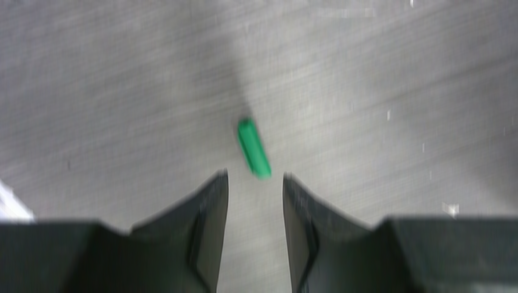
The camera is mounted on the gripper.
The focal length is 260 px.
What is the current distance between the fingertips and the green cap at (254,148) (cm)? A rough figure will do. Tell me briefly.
approx 3 cm
